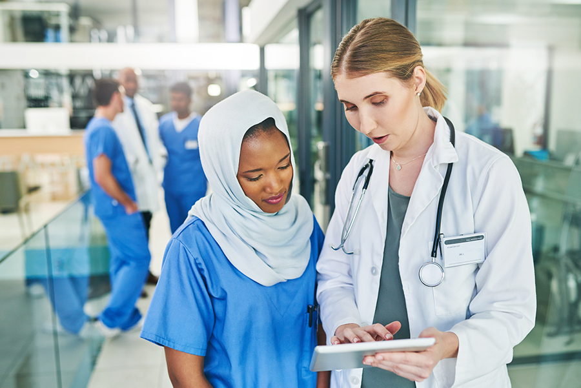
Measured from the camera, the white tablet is 97.2 centimetres away.
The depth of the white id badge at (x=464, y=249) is 113.0 centimetres.
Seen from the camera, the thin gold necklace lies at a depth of 129.7 centimetres.
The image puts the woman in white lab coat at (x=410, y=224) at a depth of 120.7 centimetres.
